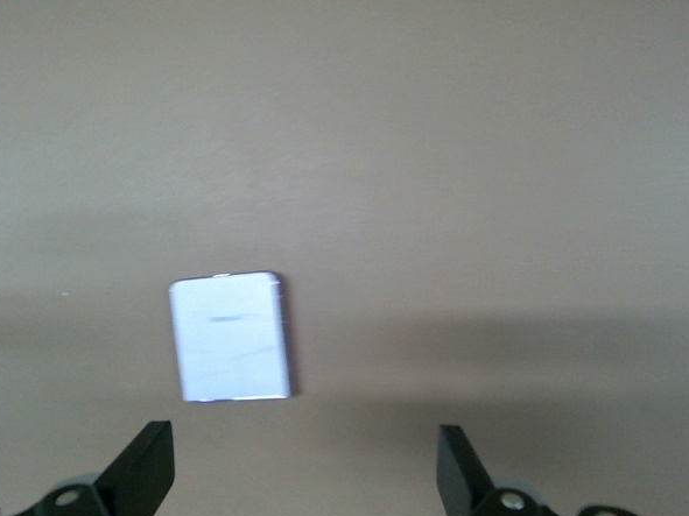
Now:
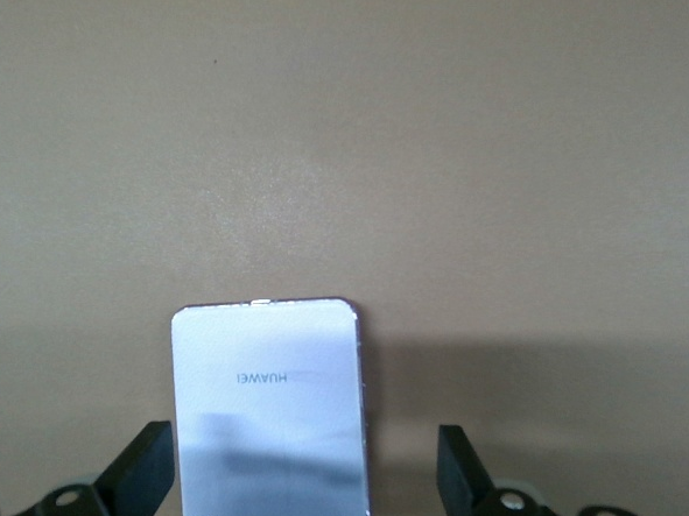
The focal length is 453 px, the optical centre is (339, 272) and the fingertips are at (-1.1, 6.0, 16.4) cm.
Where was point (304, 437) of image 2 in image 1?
[249, 352]
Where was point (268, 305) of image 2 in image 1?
[227, 278]
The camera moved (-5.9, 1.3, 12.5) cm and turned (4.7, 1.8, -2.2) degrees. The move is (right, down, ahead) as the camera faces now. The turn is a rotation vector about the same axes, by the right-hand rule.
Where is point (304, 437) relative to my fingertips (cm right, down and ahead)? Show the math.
Same point in image 1: (249, 352)
Lens distortion: small
Without the rotation = (249, 352) rotated by (-4.7, -1.8, 2.2) degrees = (229, 388)
Disparity in x = 229 - 304 = -75 px
Pixels from centre = 229 - 339 = -110 px
Depth = (focal length * move right - pixels from centre * move ahead) / disparity = (453 * (-5.9) - (-110) * 12.5) / (-75) = (-2672.7 - (-1375)) / (-75) = -1297.7 / (-75) = 17.3 cm
Right of the camera = (x - centre x) * depth / focal length = (304 - 339) * 17.3 / 453 = -1.3 cm
Down from the camera = (y - centre y) * depth / focal length = (437 - 272) * 17.3 / 453 = 6.3 cm
Offset = (right, down, depth) - fingertips = (-1.3, 6.3, 17.3) - (-1.1, 6.0, 16.4) = (-0.2, 0.3, 0.9) cm
Is that point where the fingertips would close? maybe
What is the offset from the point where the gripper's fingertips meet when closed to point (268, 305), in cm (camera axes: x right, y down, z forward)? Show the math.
Same point in image 1: (227, 278)
Lens distortion: small
Without the rotation = (227, 278) rotated by (-4.7, -1.8, 2.2) degrees = (210, 311)
Disparity in x = 210 - 268 = -58 px
Pixels from centre = 210 - 339 = -129 px
Depth = (focal length * move right - pixels from centre * move ahead) / disparity = (453 * (-5.9) - (-129) * 12.5) / (-58) = (-2672.7 - (-1612.5)) / (-58) = -1060.2 / (-58) = 18.3 cm
Right of the camera = (x - centre x) * depth / focal length = (268 - 339) * 18.3 / 453 = -2.9 cm
Down from the camera = (y - centre y) * depth / focal length = (305 - 272) * 18.3 / 453 = 1.3 cm
Offset = (right, down, depth) - fingertips = (-2.9, 1.3, 18.3) - (-1.1, 6.0, 16.4) = (-1.8, -4.7, 1.9) cm
Is that point where the fingertips would close? no
